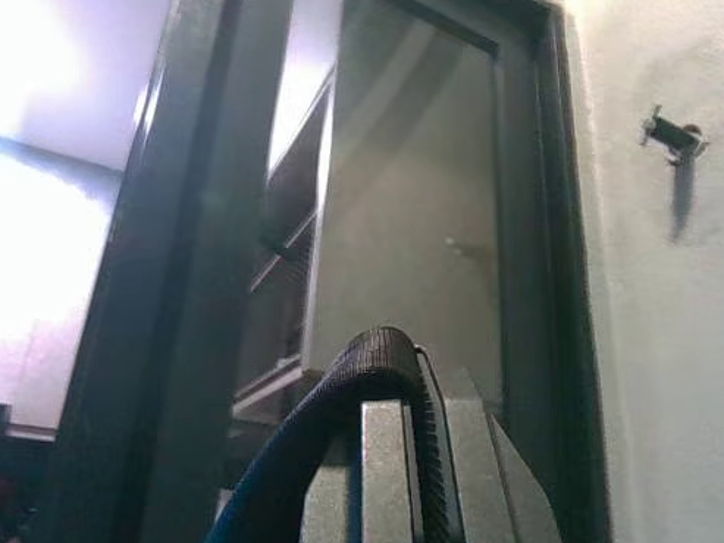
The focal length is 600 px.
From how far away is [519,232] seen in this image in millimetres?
854

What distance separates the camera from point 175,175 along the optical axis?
54.5 centimetres

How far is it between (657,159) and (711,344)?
0.847ft

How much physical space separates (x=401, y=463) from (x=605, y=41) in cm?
100.0

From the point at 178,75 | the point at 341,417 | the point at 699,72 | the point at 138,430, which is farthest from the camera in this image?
the point at 699,72

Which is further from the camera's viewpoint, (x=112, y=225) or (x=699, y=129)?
(x=699, y=129)

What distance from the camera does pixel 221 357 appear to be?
0.51 metres

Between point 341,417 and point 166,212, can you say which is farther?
point 166,212

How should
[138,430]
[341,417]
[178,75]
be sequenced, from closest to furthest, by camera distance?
[341,417]
[138,430]
[178,75]

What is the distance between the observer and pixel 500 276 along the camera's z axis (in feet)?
2.71

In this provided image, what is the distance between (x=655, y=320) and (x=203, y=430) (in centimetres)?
55.5

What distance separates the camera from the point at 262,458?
84mm

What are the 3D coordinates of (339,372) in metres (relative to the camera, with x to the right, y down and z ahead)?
(-0.003, 0.015, 0.088)

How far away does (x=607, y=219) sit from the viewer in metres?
0.85

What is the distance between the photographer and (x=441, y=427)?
7.9cm

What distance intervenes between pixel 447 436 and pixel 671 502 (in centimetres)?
70.5

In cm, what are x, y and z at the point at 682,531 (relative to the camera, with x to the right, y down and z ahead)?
(34.3, 28.0, 63.7)

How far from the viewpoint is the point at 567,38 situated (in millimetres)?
999

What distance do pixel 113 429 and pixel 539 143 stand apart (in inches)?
28.87

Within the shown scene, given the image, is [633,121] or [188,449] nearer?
[188,449]

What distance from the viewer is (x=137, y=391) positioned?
46.4 centimetres

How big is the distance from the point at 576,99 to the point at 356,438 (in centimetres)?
97.1

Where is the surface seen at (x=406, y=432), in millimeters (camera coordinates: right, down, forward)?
(6, 21, 77)
